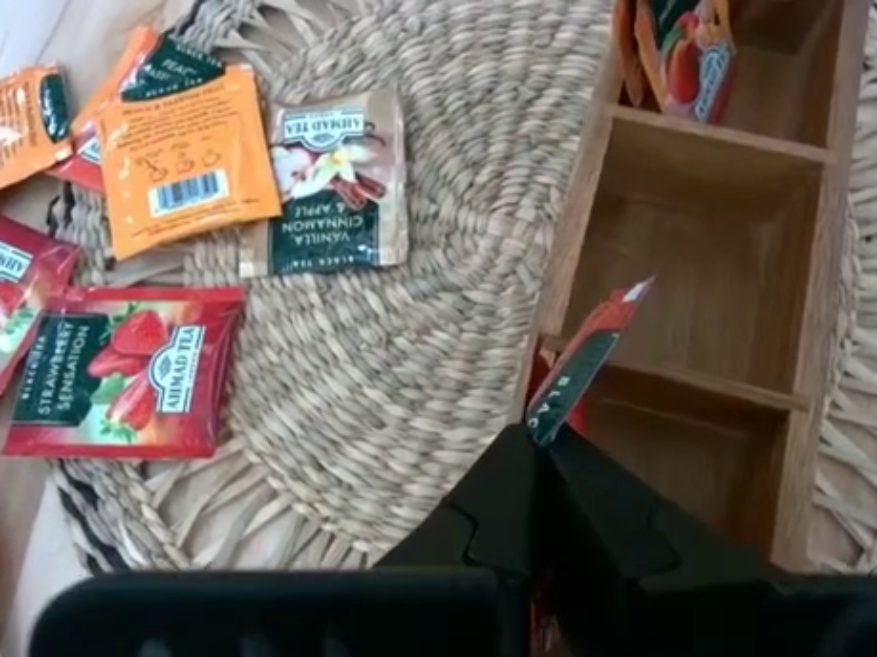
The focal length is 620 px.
i wonder if the red tea sachet at (121, 398) is wider than 43 millimetres
Write 1 for yes and 0 for no.
1

Depth reading at the red tea sachet at (121, 398)? Roughly is fine. Write numbers in words.
Two hundred eighteen millimetres

